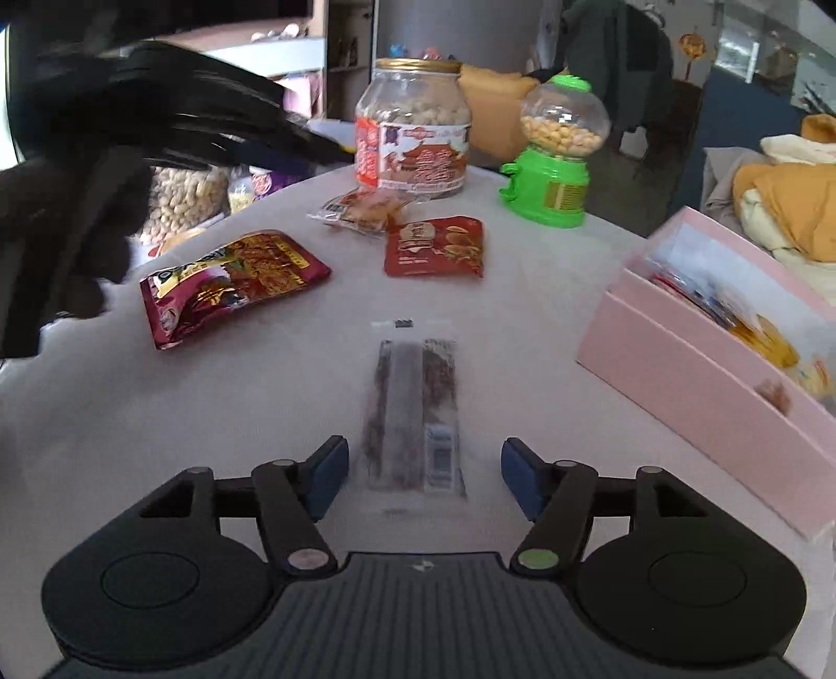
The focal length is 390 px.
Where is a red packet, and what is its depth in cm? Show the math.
Position in the image: (433, 248)
Edge pixels: (386, 246), (484, 246)
Size in pixels = 484 − 386 = 98 px
True size ≈ 7.2 cm
Distance from the camera = focal length × true size ÷ size in pixels = 390 × 7.2 ÷ 98 = 28.7 cm
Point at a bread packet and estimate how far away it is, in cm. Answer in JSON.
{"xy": [366, 209], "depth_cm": 29.6}
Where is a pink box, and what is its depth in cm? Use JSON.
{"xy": [705, 376], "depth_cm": 15.5}
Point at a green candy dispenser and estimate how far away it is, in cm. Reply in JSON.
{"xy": [554, 173], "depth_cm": 32.5}
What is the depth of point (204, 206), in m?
0.537
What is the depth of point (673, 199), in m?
1.215
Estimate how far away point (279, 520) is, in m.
0.066
